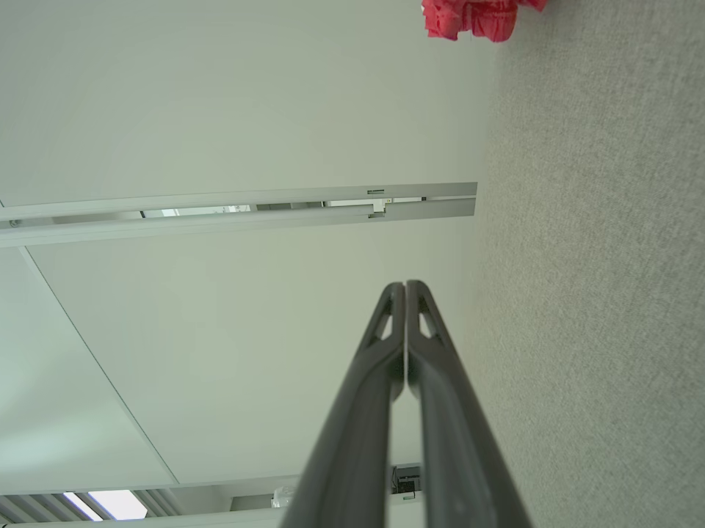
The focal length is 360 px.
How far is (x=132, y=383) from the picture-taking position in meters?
1.02

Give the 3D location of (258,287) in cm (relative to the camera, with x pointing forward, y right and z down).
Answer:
(86.0, -21.2, 5.3)

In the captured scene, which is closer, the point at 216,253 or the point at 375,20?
the point at 375,20

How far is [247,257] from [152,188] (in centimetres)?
22.3

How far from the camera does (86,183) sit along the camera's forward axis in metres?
0.75

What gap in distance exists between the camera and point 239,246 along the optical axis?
807mm

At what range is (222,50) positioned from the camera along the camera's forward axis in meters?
0.62

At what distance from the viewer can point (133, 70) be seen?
0.64m

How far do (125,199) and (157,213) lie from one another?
0.07m

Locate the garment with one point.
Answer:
(481, 17)

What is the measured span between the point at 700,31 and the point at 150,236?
87.0 cm

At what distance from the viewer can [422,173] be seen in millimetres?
725

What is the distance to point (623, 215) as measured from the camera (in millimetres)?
164

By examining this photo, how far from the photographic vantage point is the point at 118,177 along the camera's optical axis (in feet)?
2.44

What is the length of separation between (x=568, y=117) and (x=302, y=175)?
0.59m

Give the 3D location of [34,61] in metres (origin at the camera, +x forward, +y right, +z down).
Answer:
(0.629, -0.524, -0.336)

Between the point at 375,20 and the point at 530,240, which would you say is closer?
the point at 530,240

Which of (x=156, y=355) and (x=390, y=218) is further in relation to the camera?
(x=156, y=355)
